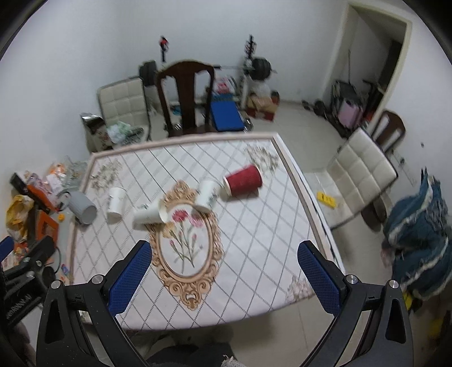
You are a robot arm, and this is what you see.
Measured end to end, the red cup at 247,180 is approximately 11.9 centimeters.
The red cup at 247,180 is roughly 7.9 centimeters across.
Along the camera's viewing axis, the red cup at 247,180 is 54.1 centimeters out.
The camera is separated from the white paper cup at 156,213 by 45.8 centimeters.
